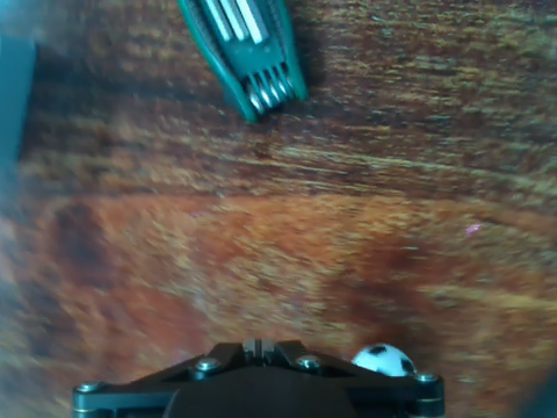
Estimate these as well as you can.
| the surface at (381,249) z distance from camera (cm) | 29.1 |
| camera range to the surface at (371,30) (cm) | 26.9 |
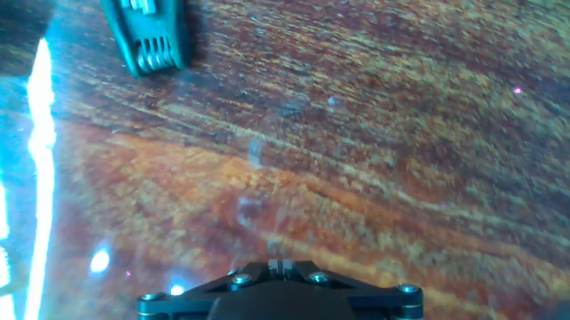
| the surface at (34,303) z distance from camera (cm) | 30.9 |
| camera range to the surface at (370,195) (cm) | 27.7 |
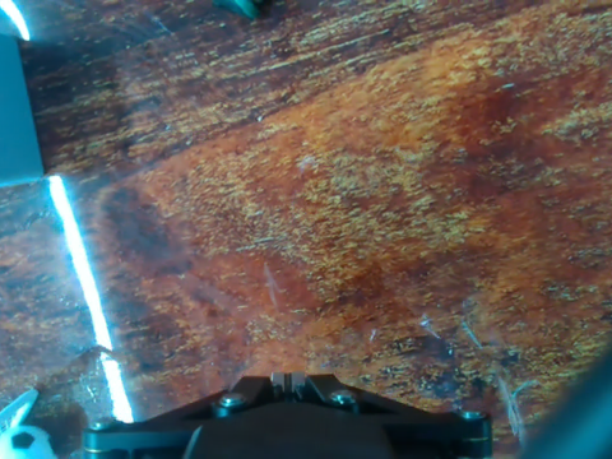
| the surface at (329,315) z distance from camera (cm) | 27.8 |
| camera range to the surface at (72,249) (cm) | 28.7 |
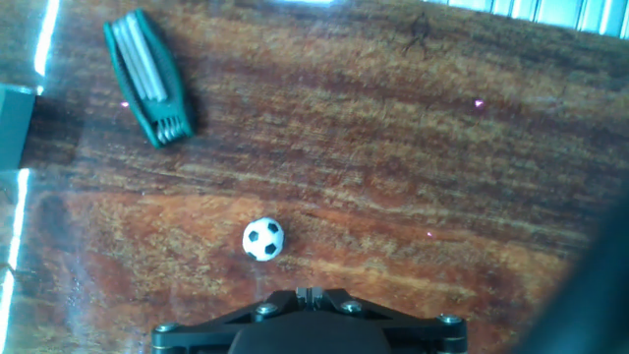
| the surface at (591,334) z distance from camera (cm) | 40.7 |
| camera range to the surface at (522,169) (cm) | 39.6 |
